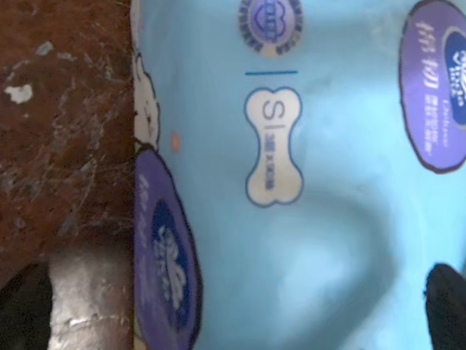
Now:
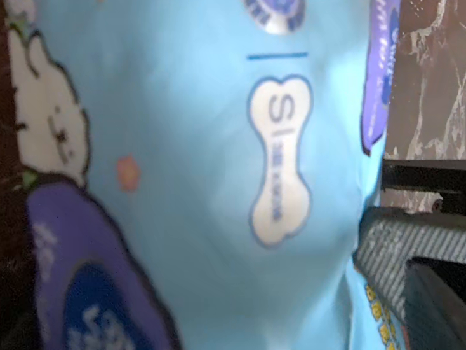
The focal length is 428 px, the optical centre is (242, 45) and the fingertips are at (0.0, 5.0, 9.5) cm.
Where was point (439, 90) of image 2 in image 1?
out of view
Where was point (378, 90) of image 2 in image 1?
[435, 108]
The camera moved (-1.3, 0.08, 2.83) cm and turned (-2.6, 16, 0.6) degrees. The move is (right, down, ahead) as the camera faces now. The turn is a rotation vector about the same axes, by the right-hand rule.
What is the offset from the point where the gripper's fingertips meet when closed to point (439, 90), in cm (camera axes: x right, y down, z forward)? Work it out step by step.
In image 1: out of view, so can't triangulate
Depth ~ 31.3 cm
Right of the camera ~ 14.4 cm
Down from the camera ~ 3.0 cm
From the fingertips = (right, down, depth) - fingertips = (14.4, 3.0, 31.3) - (0.0, 5.0, 9.5) = (14.4, -2.0, 21.8) cm
Between the fingers? no
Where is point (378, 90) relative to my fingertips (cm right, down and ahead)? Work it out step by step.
In image 1: (435, 108)
Lens distortion: small
Corrected for the turn = (435, 108) rotated by (2.6, -16, -0.6) degrees = (304, 83)
Parallax in x = 304 - 378 = -74 px
Pixels from centre = 304 - 242 = 62 px
Depth = (focal length * move right - pixels from centre * move ahead) / parallax = (428 * (-1.3) - 62 * 2.83) / (-74) = (-556.4 - 175.46) / (-74) = -731.86 / (-74) = 9.9 cm
Right of the camera = (x - centre x) * depth / focal length = (378 - 242) * 9.9 / 428 = 3.1 cm
Down from the camera = (y - centre y) * depth / focal length = (90 - 45) * 9.9 / 428 = 1.0 cm
From the fingertips = (right, down, depth) - fingertips = (3.1, 1.0, 9.9) - (0.0, 5.0, 9.5) = (3.1, -4.0, 0.4) cm
Between the fingers? no
